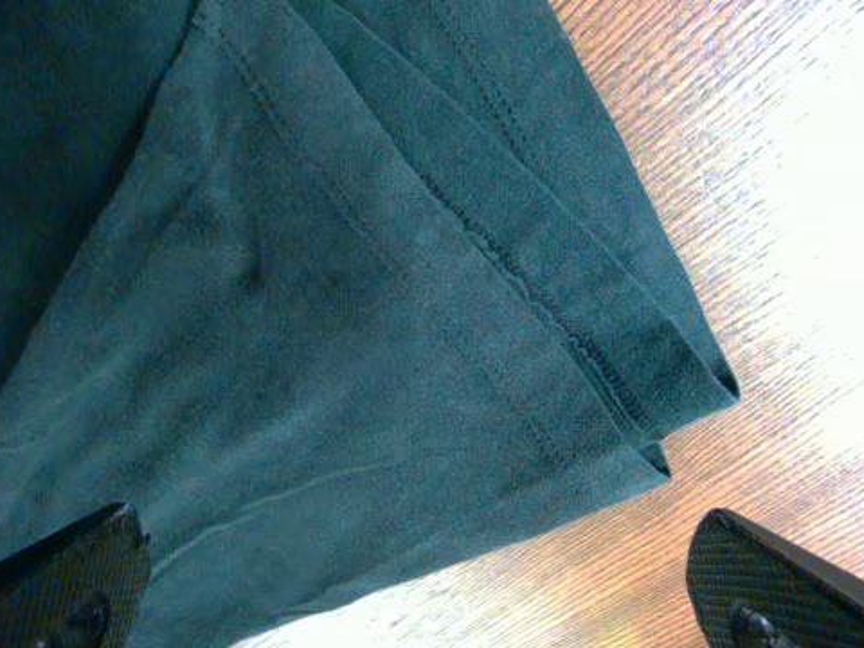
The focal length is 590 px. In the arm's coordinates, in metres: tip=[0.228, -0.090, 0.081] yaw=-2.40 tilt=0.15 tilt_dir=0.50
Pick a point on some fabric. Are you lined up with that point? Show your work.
Fabric: pixel (369, 360)
Where the gripper would land: (463, 320)
Gap right in the picture ≈ -0.030 m
Gap up in the picture ≈ -0.017 m
Picture right, in the arm's axes = (cos(yaw), sin(yaw)) = (cos(-2.40), sin(-2.40)) = (-0.737, -0.675)
Picture up, in the arm's axes = (-sin(yaw), cos(yaw)) = (0.675, -0.737)
Move = gap right × picture right + gap up × picture up = -0.030 × (-0.737, -0.675) + (-0.017) × (0.675, -0.737) = (0.011, 0.033) m
Target = tip + move = (0.228, -0.090) + (0.011, 0.033) = (0.239, -0.057) m
Length of the move = √(0.011² + 0.033²) = 0.035 m
Lined up (within 0.02 m)? 0.035 ≥ 0.02, so no
